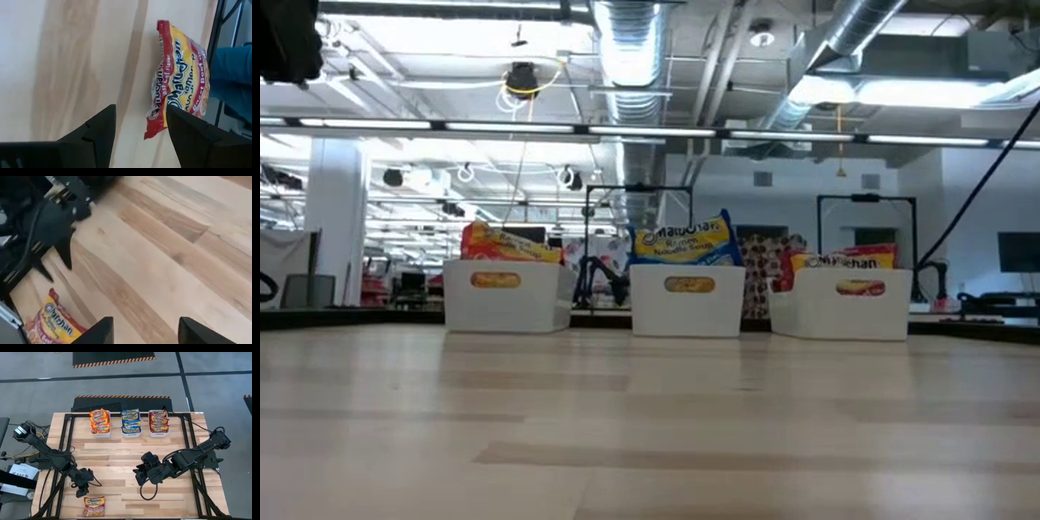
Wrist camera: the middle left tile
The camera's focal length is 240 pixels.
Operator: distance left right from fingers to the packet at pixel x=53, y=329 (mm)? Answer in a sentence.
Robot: To line the gripper up with the packet at pixel x=53, y=329, it needs to move 145 mm left.
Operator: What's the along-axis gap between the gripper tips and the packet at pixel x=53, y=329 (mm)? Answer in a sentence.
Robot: Moving straight along its axis, the tool tip reaches the level of the packet at pixel x=53, y=329 after 280 mm.
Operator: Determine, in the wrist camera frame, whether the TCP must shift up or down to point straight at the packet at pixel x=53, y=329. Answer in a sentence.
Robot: For pointing at the packet at pixel x=53, y=329, the required shift in the wrist image is down.
